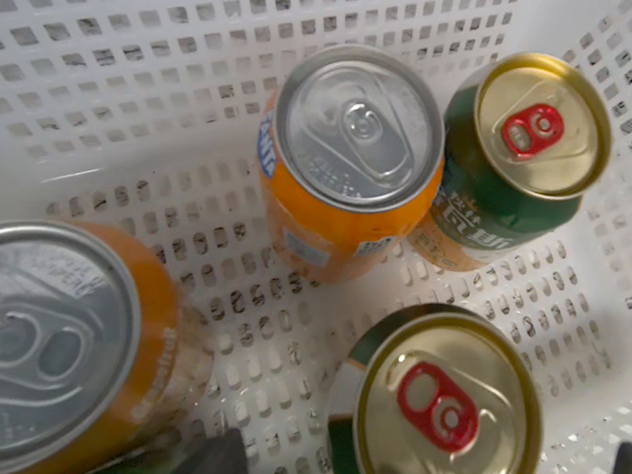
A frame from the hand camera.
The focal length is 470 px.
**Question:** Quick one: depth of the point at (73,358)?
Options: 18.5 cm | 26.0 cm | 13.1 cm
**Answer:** 13.1 cm

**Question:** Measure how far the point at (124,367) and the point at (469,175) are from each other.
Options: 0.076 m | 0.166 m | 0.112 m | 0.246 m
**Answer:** 0.112 m

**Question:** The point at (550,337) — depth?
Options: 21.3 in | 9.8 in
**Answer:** 9.8 in

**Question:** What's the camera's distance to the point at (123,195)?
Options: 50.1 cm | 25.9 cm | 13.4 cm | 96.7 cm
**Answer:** 25.9 cm

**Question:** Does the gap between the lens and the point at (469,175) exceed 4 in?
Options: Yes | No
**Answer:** Yes

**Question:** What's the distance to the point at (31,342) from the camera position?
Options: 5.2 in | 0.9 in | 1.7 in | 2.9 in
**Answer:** 5.2 in

